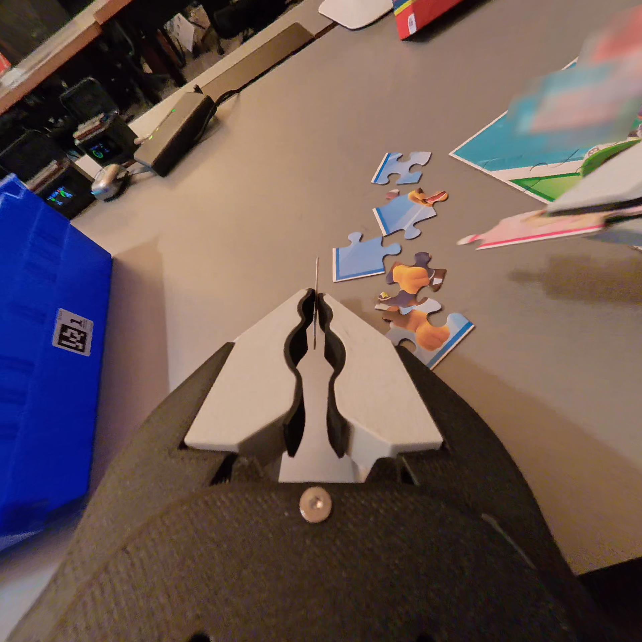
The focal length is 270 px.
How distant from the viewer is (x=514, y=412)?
0.131 metres

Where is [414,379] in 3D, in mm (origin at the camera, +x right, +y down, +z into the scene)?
(29, 18, 82)

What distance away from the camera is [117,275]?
0.312 m

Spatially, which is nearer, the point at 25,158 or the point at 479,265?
the point at 479,265

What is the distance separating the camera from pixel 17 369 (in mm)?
187

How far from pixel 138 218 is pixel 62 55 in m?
1.483

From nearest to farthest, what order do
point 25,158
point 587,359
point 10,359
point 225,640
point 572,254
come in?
point 225,640 → point 587,359 → point 572,254 → point 10,359 → point 25,158

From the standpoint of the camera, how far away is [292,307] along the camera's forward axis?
0.118 metres

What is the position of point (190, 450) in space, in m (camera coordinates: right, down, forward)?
(-0.031, 0.030, 0.063)

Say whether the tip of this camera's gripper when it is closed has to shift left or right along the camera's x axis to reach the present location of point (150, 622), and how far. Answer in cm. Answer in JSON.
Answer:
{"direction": "left", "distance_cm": 2.4}

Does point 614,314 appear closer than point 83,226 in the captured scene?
Yes

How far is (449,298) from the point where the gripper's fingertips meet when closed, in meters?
0.080

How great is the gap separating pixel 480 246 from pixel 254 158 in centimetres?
28.5

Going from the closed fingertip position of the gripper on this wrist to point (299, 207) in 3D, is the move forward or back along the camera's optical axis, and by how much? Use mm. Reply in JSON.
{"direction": "forward", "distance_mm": 96}

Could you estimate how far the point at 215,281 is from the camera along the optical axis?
0.248 m

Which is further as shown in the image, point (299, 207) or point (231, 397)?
point (299, 207)

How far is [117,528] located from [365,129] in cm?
32.0

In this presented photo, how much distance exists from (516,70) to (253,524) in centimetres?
34.7

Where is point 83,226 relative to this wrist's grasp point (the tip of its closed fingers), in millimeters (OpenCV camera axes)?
(-356, -127, 251)

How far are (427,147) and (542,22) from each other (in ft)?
0.519

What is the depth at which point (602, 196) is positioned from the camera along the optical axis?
9.4 cm

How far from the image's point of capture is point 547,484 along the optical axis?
116 mm

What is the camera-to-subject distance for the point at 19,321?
0.202 metres

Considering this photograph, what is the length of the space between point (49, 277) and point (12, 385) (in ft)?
0.349

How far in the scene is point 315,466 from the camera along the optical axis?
0.153 metres

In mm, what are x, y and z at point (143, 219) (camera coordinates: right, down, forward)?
(-228, -130, 346)

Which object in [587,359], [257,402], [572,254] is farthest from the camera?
[572,254]
